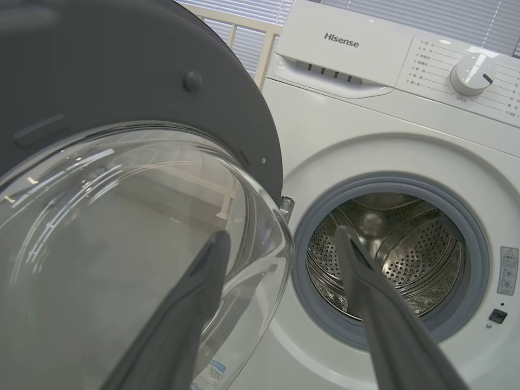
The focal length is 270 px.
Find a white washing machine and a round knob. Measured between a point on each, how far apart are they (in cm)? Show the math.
White washing machine: pixel (421, 117), depth ≈ 38.6 cm
Round knob: pixel (472, 76), depth ≈ 35.7 cm
Gap across the image ≈ 7.6 cm
Depth gap = 38.6 − 35.7 = 2.9 cm
Distance = √(gap across the image² + depth gap²) = √(7.6² + 2.9²) = 8.1 cm
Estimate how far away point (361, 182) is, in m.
0.41
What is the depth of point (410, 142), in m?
0.39
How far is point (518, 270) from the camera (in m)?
0.39
